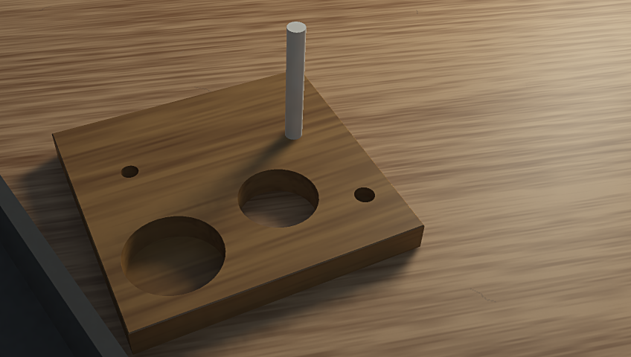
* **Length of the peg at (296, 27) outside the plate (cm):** 6cm
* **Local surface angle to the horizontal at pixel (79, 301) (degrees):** 0°
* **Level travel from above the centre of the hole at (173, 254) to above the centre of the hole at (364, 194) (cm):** 9cm
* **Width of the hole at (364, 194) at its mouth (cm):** 1cm
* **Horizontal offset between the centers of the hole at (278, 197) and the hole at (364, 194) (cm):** 4cm
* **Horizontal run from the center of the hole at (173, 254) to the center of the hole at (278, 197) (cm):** 6cm
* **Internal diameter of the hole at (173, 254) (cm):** 4cm
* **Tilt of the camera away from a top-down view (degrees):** 46°
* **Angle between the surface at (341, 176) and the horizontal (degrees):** 0°
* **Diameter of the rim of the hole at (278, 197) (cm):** 4cm
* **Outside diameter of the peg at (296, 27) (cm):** 1cm
